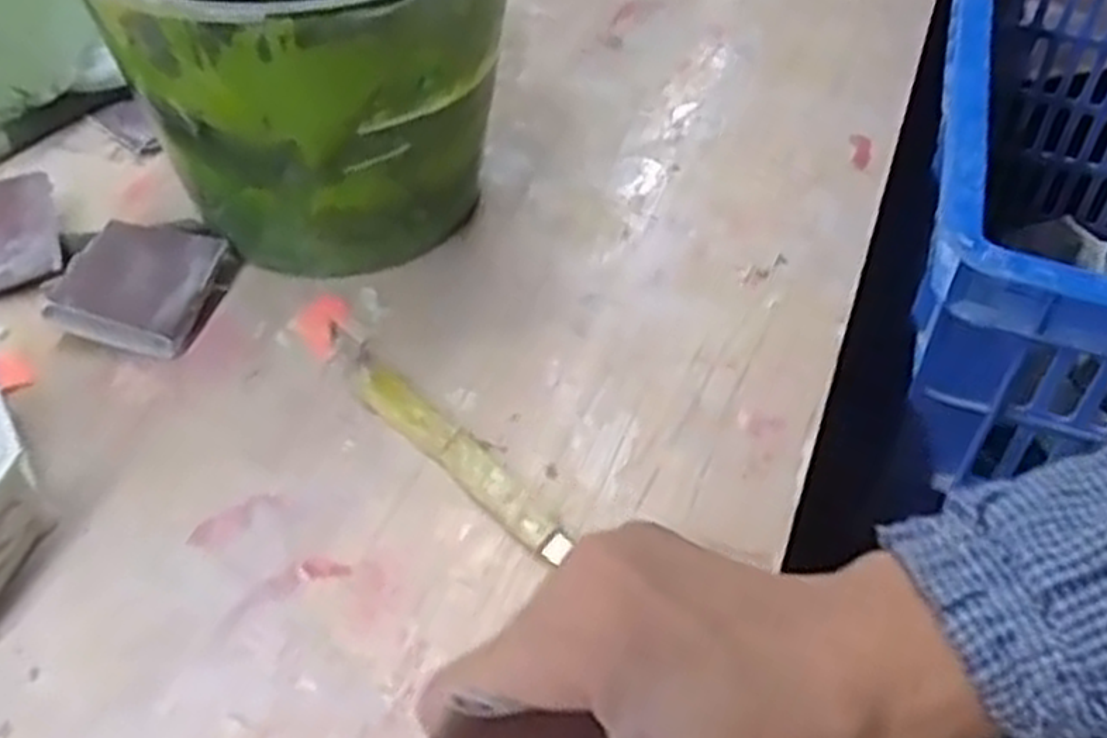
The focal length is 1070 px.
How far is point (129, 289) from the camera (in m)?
0.38
